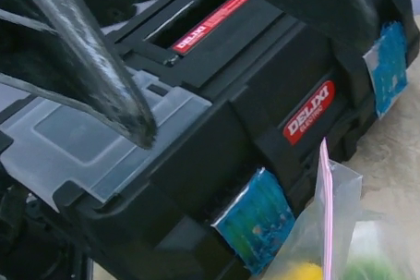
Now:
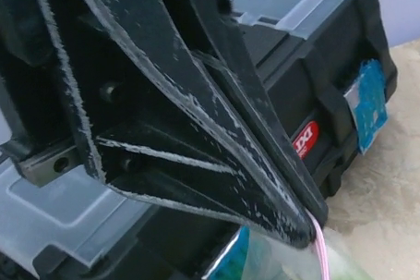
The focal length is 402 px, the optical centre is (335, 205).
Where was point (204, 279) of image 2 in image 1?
[213, 226]
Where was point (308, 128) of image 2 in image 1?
[324, 88]
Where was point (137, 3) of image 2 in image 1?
moved
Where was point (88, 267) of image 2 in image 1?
[102, 203]
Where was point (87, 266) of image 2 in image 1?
[101, 202]
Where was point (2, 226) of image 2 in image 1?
[26, 162]
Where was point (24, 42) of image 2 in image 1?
moved
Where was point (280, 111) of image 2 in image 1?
[296, 67]
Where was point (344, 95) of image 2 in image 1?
[363, 56]
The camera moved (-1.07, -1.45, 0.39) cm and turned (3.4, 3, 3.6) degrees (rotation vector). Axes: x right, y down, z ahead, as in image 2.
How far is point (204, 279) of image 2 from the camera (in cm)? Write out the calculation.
In image 1: (213, 226)
Lens distortion: small
With the camera's turn undone = (213, 226) rotated by (-3.4, -3, -3.6) degrees = (191, 259)
Parallax in y = 259 - 279 = -20 px
Pixels from centre = 259 - 205 = 54 px
Depth = (focal length * move down - pixels from centre * move ahead) / parallax = (402 * (-1.45) - 54 * 0.39) / (-20) = (-582.9 - 21.06) / (-20) = -603.96 / (-20) = 30.2 cm
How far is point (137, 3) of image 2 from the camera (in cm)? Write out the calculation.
In image 1: it moved, so can't triangulate
Depth ≈ 10.3 cm
